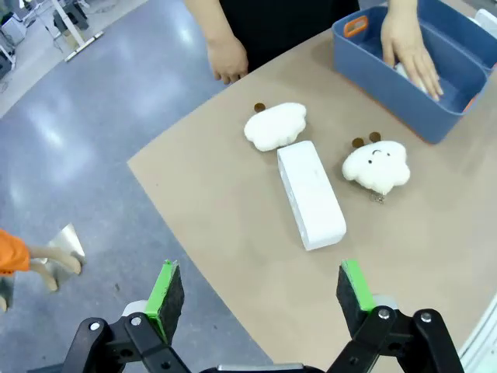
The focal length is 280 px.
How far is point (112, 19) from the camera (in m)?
2.413
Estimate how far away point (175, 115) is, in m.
1.664
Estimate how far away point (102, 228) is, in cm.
141.1
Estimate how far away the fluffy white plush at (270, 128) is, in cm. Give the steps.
True span ≈ 9.6 cm
Opposite edges: (247, 138), (304, 116)
Span in the image = √((304 − 247)² + (138 − 116)²) = 61 px
Distance = focal length × true span / span in the image = 280 × 9.6 / 61 = 44.1 cm
